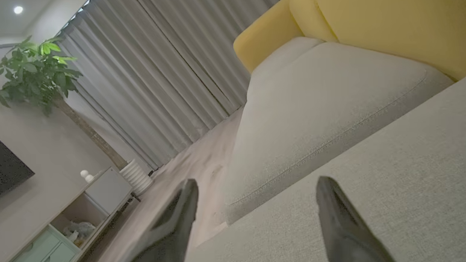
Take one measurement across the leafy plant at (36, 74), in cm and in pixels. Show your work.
Physical size ≈ 70.9 cm
Edge pixels: (4, 105), (58, 55)
Apparent size = √((58 - 4)² + (105 - 55)²) = 74 px
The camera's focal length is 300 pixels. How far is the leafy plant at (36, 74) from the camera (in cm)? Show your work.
Depth = focal length × physical size / apparent size = 300 × 70.9 / 74 = 287.4 cm
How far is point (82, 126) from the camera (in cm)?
323.2
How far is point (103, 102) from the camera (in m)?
3.81
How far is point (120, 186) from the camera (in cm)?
298.1
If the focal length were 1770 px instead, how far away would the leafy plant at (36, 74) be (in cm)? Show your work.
Depth = focal length × physical size / apparent size = 1770 × 70.9 / 74 = 1695.9 cm
